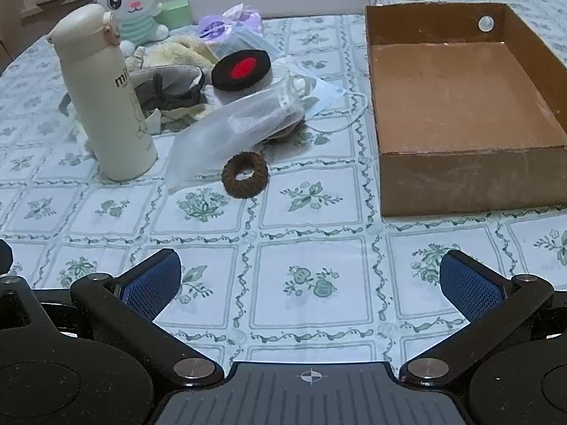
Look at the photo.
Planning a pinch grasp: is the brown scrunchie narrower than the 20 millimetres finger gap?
no
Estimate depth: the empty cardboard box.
approximately 423 millimetres
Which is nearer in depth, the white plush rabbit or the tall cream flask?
the tall cream flask
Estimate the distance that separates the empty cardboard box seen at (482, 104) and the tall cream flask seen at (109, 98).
approximately 394 millimetres
